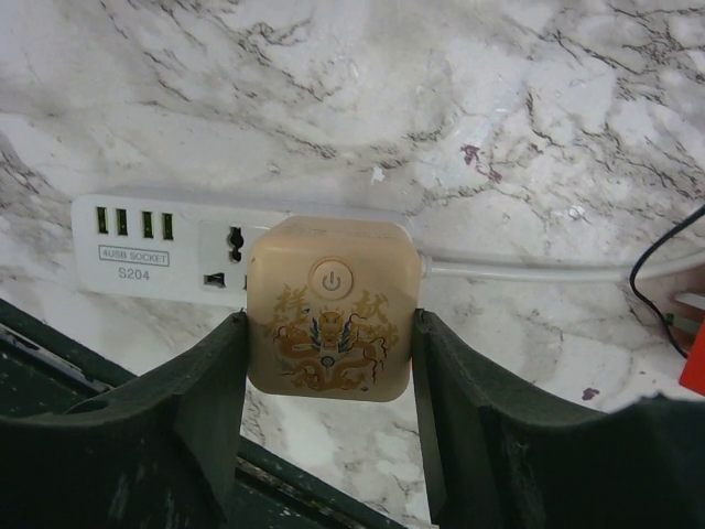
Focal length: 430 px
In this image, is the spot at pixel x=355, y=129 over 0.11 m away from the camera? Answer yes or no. Yes
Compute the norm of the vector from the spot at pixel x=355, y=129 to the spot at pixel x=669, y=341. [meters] 0.203 m
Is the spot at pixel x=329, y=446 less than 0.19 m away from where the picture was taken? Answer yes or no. No
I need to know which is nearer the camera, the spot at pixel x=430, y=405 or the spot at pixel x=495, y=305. The spot at pixel x=430, y=405
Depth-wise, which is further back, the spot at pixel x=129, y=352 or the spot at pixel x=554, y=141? The spot at pixel x=129, y=352
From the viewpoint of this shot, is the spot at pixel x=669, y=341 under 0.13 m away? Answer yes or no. No
